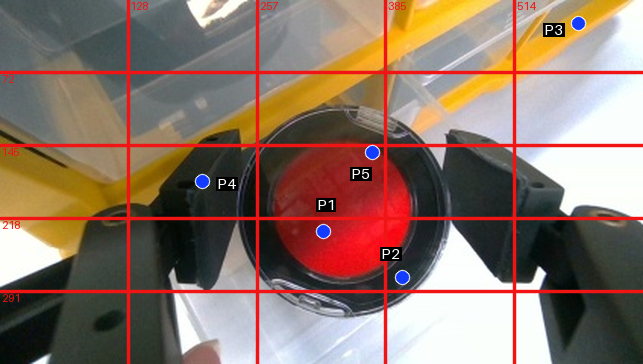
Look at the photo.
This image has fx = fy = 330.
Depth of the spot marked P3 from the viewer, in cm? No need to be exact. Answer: ~25 centimeters
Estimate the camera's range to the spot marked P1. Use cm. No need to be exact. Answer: ~9 centimeters
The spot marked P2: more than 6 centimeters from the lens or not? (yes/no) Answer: Yes
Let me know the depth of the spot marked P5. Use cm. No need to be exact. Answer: ~9 centimeters
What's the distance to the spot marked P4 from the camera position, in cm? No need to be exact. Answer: ~7 centimeters
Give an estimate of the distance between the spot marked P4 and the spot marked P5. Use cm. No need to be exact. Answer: ~4 centimeters
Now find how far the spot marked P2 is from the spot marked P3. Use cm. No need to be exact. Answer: ~28 centimeters
